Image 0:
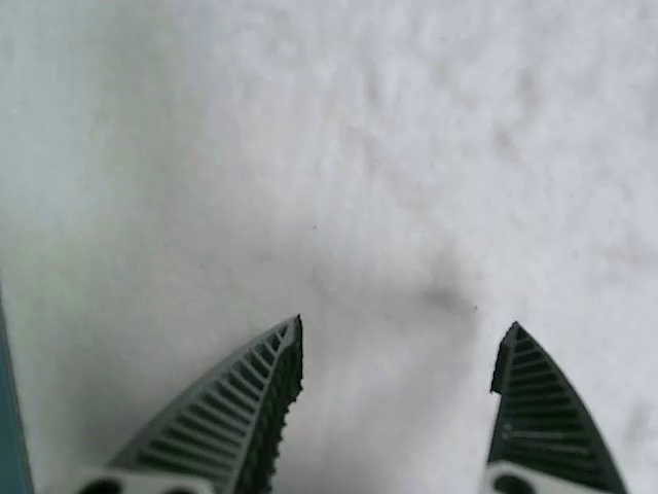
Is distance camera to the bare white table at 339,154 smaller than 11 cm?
No.
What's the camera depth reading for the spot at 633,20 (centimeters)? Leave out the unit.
12.1
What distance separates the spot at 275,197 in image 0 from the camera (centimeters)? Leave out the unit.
14.6
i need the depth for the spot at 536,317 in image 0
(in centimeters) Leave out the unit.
12.9
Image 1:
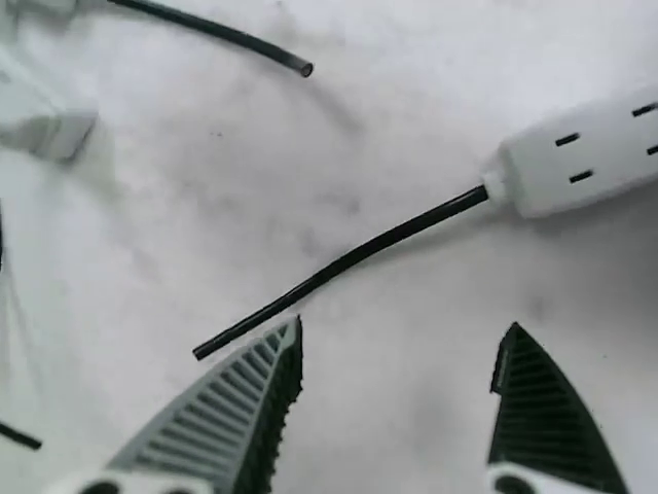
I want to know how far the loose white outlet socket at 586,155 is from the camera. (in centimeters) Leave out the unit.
13.6
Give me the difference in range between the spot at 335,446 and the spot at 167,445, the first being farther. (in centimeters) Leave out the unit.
11.8
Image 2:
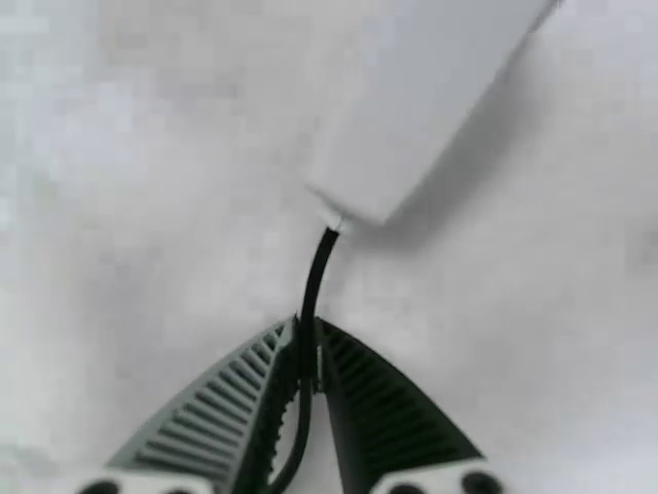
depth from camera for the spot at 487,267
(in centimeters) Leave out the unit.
11.8
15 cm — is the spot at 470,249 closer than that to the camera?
Yes.
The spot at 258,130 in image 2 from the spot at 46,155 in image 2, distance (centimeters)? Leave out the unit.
5.4
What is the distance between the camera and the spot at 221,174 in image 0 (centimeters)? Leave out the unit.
14.9
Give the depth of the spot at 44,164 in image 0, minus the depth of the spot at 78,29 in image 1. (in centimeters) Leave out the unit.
-5.9
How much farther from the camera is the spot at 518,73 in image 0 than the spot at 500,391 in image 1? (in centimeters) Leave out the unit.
2.5
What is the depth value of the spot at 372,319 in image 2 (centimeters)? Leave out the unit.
12.6
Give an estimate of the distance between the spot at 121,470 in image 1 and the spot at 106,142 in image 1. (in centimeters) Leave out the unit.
18.7
